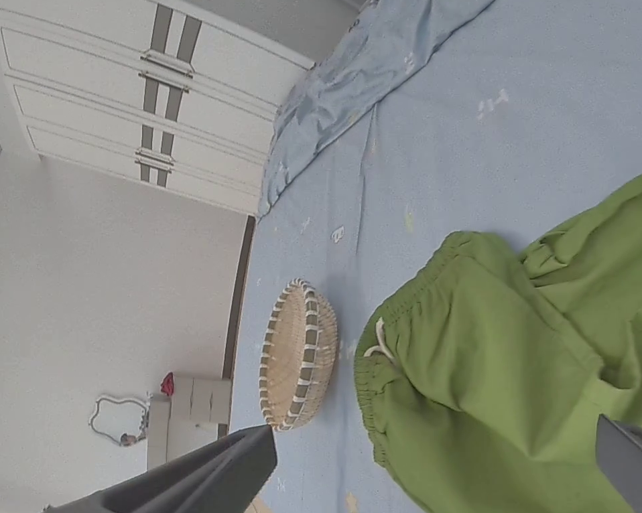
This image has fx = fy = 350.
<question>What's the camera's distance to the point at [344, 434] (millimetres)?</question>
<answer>518 millimetres.</answer>
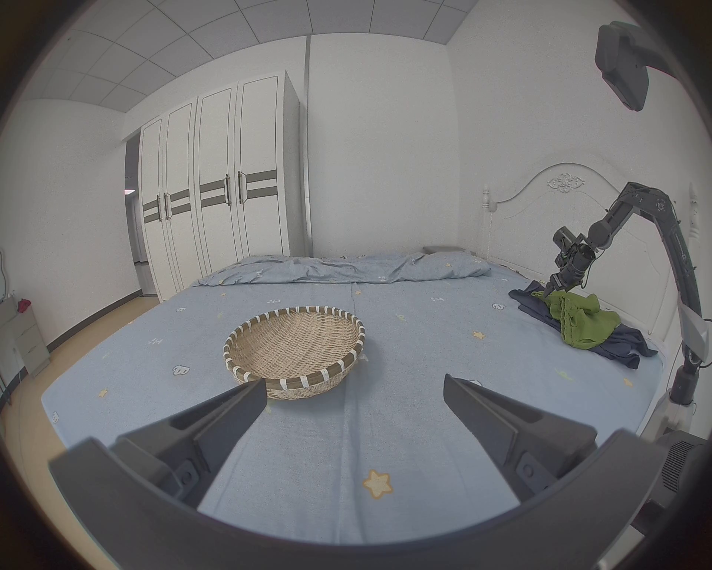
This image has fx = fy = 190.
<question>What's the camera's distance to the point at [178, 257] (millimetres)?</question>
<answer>1319 millimetres.</answer>
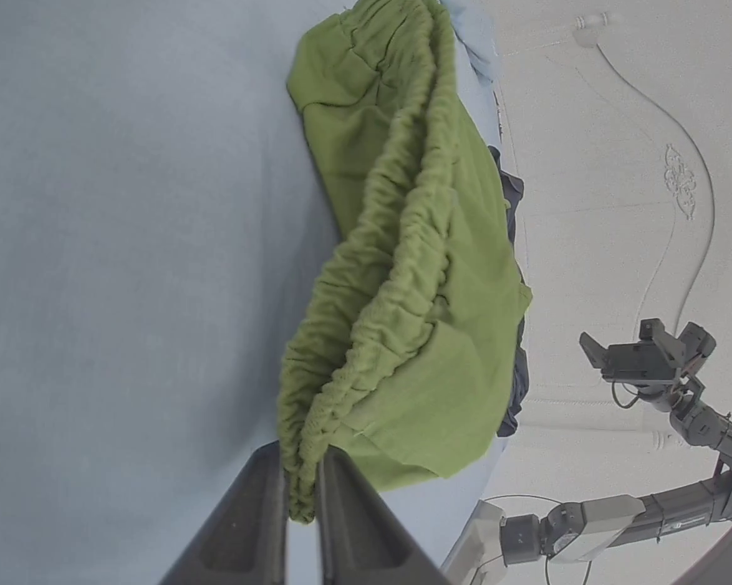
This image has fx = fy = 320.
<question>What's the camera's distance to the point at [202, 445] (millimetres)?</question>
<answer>75 millimetres.</answer>
